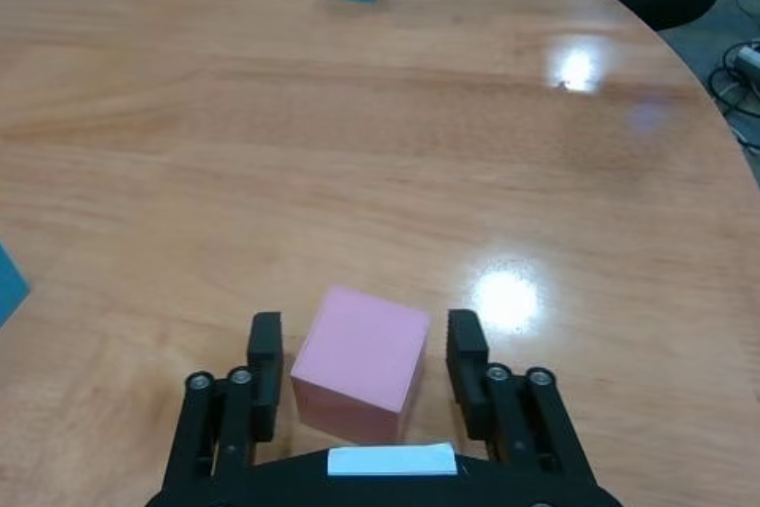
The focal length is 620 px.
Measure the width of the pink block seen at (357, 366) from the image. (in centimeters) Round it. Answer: ~3 centimeters.
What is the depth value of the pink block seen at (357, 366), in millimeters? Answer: ~159 millimeters.
